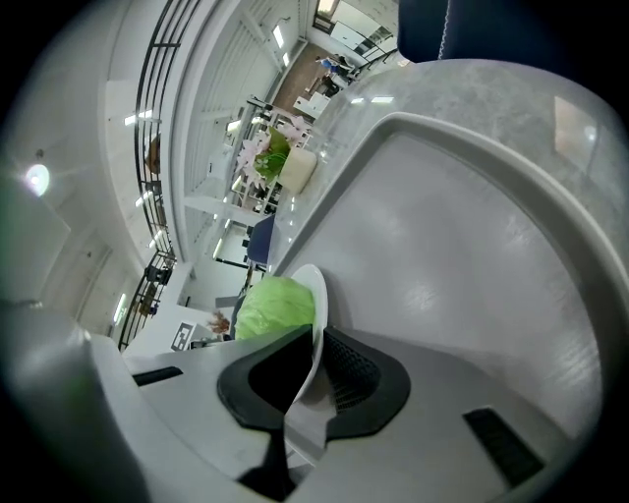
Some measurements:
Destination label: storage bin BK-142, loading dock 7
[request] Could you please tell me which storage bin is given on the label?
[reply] Storage bin BK-142
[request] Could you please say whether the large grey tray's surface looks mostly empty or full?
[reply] Mostly empty
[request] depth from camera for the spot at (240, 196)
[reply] The estimated depth of the spot at (240, 196) from the camera is 116.0 in.
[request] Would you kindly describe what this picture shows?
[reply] A robot gripper holds a white dish beside a round, pale green leafy vegetable, with a grey tray on a shiny table and pink flowers in a bright indoor space behind.
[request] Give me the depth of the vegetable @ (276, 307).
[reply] The vegetable @ (276, 307) lies at roughly 4.7 in from the camera.
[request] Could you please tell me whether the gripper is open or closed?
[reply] The gripper is closed on the rim of a white dish.
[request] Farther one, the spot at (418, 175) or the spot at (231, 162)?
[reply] Seen from the camera, of the spot at (418, 175) and the spot at (231, 162) the further one is the spot at (231, 162).
